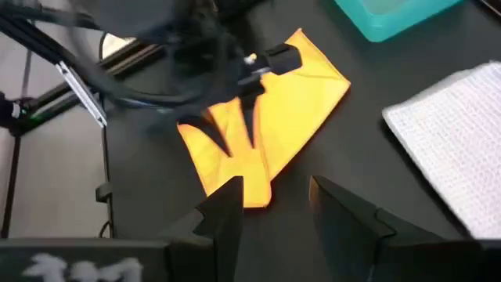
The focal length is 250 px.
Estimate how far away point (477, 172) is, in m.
0.31
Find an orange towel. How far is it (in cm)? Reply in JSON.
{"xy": [301, 97], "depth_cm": 43.0}
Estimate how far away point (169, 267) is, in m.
0.04
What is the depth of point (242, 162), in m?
0.42
